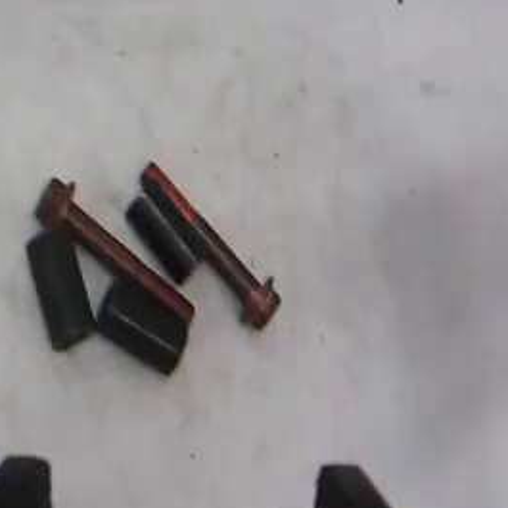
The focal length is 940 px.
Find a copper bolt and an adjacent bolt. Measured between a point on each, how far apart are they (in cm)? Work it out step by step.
Copper bolt: pixel (56, 209), depth ≈ 30.1 cm
Adjacent bolt: pixel (257, 296), depth ≈ 32.2 cm
Difference across the image ≈ 7.2 cm
Depth difference = 32.2 - 30.1 = 2.1 cm
Total distance = √(difference across the image² + depth difference²) = √(7.2² + 2.1²) = 7.5 cm
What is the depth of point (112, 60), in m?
0.343
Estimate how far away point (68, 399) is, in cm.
29.4
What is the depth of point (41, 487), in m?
0.110
